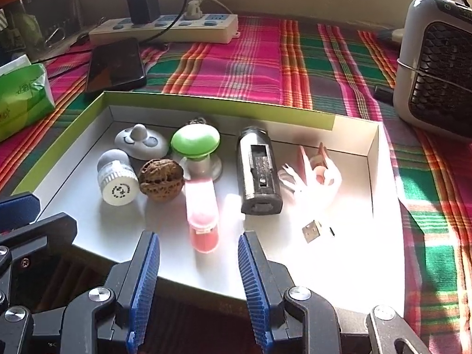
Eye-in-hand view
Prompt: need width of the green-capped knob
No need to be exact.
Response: 3 centimetres

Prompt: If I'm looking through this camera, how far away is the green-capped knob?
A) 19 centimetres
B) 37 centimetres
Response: A)

